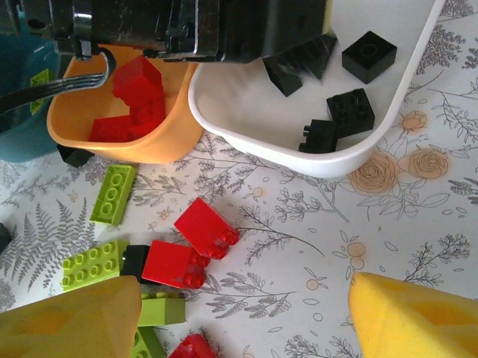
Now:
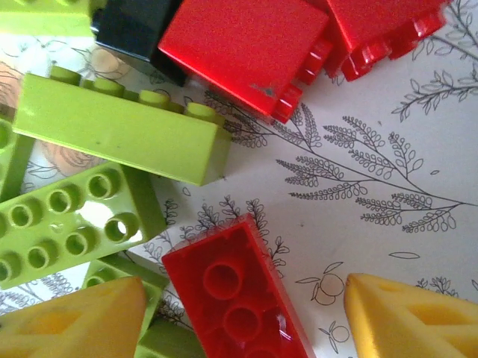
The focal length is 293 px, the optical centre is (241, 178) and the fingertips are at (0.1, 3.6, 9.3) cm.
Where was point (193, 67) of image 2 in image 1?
[153, 280]
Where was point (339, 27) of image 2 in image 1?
[195, 249]
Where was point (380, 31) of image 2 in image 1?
[208, 246]
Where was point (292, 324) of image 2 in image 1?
out of view
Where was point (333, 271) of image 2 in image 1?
[247, 351]
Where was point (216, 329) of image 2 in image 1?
out of view
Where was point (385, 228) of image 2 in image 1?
[261, 319]
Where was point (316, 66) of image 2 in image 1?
[197, 262]
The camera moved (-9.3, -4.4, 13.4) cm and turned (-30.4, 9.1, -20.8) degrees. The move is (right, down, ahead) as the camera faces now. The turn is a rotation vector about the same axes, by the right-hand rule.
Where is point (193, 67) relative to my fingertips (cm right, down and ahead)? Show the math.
Same point in image 1: (153, 280)
Lens distortion: small
Corrected for the turn = (153, 280) rotated by (30.4, -9.1, 20.8) degrees = (97, 75)
Shift in x = 97 - 193 = -96 px
Pixels from centre = 97 - 241 = -144 px
Depth = (focal length * move right - pixels from centre * move ahead) / shift = (293 * (-9.3) - (-144) * 13.4) / (-96) = (-2724.9 - (-1929.6)) / (-96) = -795.3 / (-96) = 8.3 cm
Right of the camera = (x - centre x) * depth / focal length = (193 - 241) * 8.3 / 293 = -1.4 cm
Down from the camera = (y - centre y) * depth / focal length = (67 - 178) * 8.3 / 293 = -3.1 cm
From the fingertips = (right, down, depth) - fingertips = (-1.4, -3.1, 8.3) - (0.1, 3.6, 9.3) = (-1.5, -6.7, -1.0) cm
Between the fingers? no
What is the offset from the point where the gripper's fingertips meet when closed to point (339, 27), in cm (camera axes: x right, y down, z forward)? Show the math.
Same point in image 1: (195, 249)
Lens distortion: small
Corrected for the turn = (195, 249) rotated by (30.4, -9.1, 20.8) degrees = (149, 60)
Shift in x = 149 - 339 = -190 px
Pixels from centre = 149 - 241 = -92 px
Depth = (focal length * move right - pixels from centre * move ahead) / shift = (293 * (-9.3) - (-92) * 13.4) / (-190) = (-2724.9 - (-1232.8)) / (-190) = -1492.1 / (-190) = 7.9 cm
Right of the camera = (x - centre x) * depth / focal length = (339 - 241) * 7.9 / 293 = 2.6 cm
Down from the camera = (y - centre y) * depth / focal length = (27 - 178) * 7.9 / 293 = -4.1 cm
From the fingertips = (right, down, depth) - fingertips = (2.6, -4.1, 7.9) - (0.1, 3.6, 9.3) = (2.5, -7.7, -1.4) cm
Between the fingers? no
